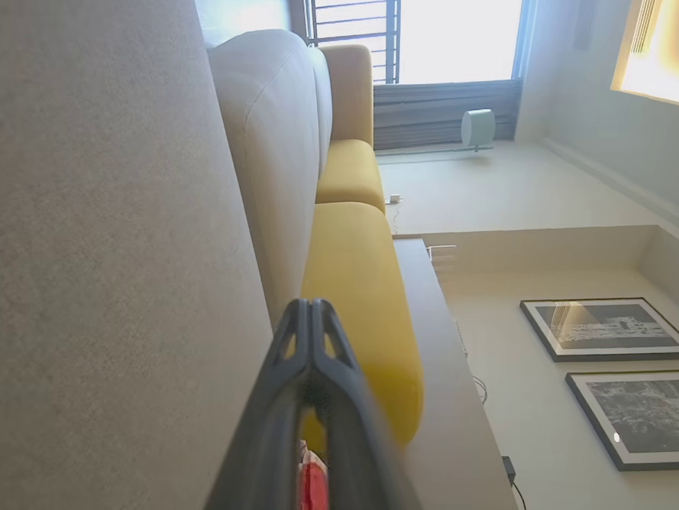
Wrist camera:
The surface at <658, 252> has a depth from the camera of 2.2 metres.
The surface at <312, 32> has a depth from the camera of 3.4 metres.
The surface at <614, 188> has a depth from the camera of 2.7 metres.
The surface at <439, 133> has a depth from the camera of 3.7 metres.
The surface at <112, 355> has a depth from the camera of 0.2 metres.
The surface at <467, 235> has a depth from the camera of 2.2 metres.
A string stretched from the surface at <658, 252> to the surface at <467, 235> would measure 1.1 metres.
The distance from the surface at <614, 188> to the surface at <312, 32> is 2.8 metres.
